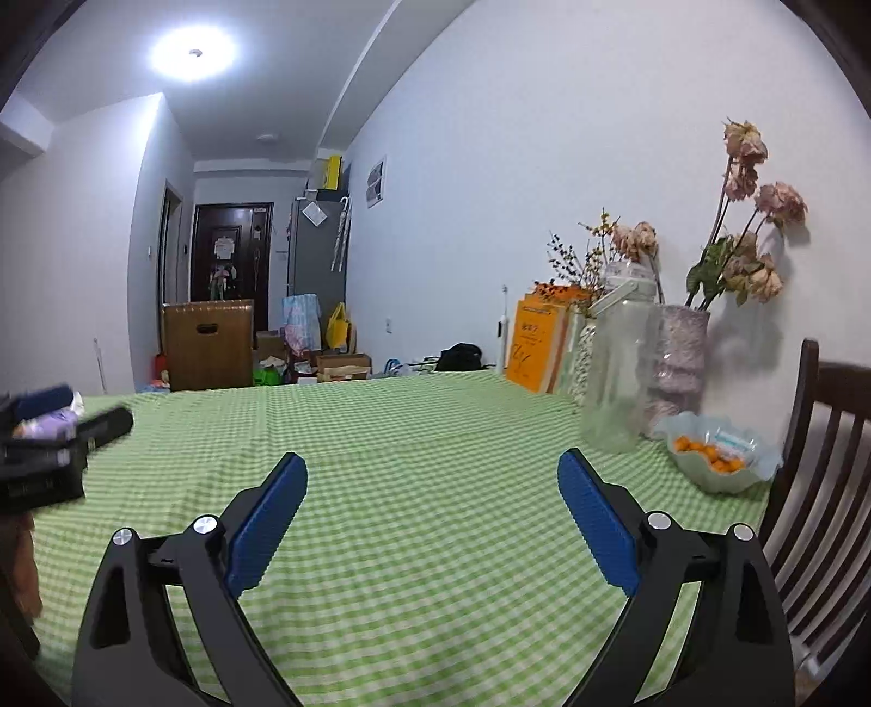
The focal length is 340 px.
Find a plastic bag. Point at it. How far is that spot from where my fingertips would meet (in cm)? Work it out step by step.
Where the fingertips would meet: pixel (436, 452), depth ≈ 12.9 cm
Plastic bag: pixel (300, 310), depth ≈ 254.2 cm
Ahead = object depth - fingertip depth = 254.2 - 12.9 = 241.3 cm
Right of the fingertips ≈ -106.8 cm
Down from the fingertips ≈ -43.5 cm
Distance = √(ahead² + right² + down²) = √(241.3² + (-106.8)² + (-43.5)²) = 267.4 cm
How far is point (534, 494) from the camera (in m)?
0.361
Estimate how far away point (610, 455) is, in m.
0.448
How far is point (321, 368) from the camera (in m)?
2.167
